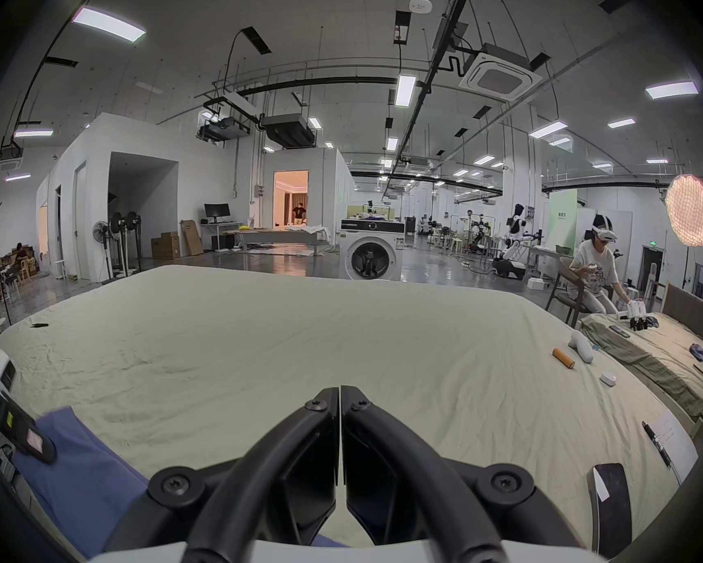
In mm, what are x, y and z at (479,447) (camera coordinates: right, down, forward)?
(173, 219, 227)

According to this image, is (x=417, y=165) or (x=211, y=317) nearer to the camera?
(x=211, y=317)

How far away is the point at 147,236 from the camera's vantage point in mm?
4418

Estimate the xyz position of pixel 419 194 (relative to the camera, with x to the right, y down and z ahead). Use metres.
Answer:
(2.346, -2.994, 7.500)

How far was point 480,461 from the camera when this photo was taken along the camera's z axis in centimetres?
20.5

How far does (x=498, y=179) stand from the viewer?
709.6cm

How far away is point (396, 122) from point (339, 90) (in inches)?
103.50

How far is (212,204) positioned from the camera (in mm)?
5127

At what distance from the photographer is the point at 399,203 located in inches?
299.09

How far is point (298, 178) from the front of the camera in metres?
6.870

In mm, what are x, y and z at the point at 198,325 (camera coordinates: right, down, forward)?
(-395, 111, 506)

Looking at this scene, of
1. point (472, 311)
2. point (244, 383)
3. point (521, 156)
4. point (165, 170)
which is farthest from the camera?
point (521, 156)

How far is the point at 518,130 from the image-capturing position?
486.1cm

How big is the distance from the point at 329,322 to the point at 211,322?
1.040 feet

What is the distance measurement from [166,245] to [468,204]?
920.5 centimetres

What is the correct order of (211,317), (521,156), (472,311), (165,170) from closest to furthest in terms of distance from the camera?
(211,317), (472,311), (165,170), (521,156)

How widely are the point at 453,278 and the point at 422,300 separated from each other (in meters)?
3.387

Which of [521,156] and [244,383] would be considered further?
[521,156]

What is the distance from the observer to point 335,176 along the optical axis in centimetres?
656.2

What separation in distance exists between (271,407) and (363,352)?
22.2 cm

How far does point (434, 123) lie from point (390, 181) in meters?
3.243

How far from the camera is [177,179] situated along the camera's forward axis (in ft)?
13.527

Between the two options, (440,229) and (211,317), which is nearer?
(211,317)
